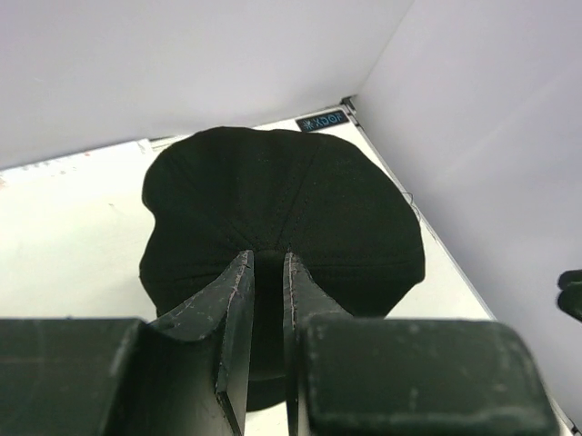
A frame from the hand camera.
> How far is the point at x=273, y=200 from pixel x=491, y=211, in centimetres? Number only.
50.9
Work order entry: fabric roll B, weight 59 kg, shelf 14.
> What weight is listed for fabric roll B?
The listed weight is 59 kg.
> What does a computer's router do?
Forwards data between networks.
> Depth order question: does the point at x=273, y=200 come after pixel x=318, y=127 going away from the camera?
no
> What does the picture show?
A black piece of fabric, possibly a cap or a folded garment, lies on a white surface beneath dark gripper fingers, with pale walls behind.
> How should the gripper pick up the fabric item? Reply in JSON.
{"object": "black fabric item", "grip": "pinch a fold of the cloth", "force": "gentle", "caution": "avoid pressing hard into the surface below"}
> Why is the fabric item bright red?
It isn't red; the fabric item is black.
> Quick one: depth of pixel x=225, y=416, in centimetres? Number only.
7.9
